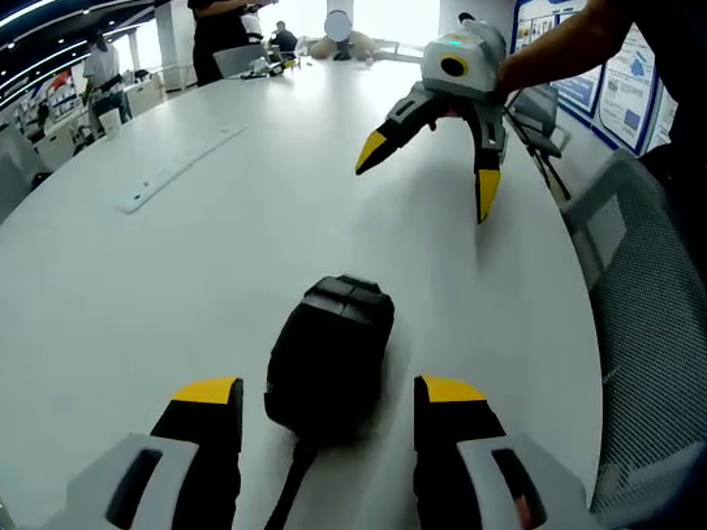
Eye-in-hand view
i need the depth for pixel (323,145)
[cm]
41.2 cm
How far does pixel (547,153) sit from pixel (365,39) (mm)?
1703 mm
